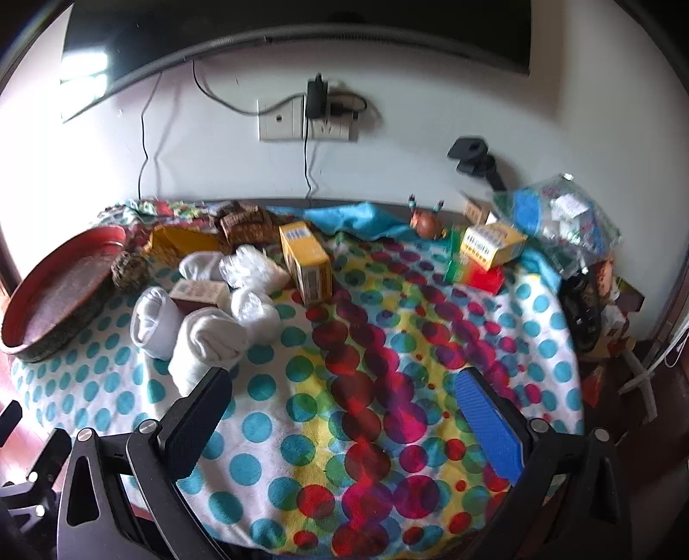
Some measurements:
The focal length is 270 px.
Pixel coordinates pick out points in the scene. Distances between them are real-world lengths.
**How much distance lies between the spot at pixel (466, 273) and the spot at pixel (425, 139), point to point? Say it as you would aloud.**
two hundred eighty-six millimetres

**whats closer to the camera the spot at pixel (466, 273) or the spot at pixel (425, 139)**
the spot at pixel (466, 273)

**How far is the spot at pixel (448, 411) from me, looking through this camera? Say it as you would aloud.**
one hundred eighty-four millimetres

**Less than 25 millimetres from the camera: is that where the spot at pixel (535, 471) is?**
no

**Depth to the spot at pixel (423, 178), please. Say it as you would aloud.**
four hundred sixty-six millimetres

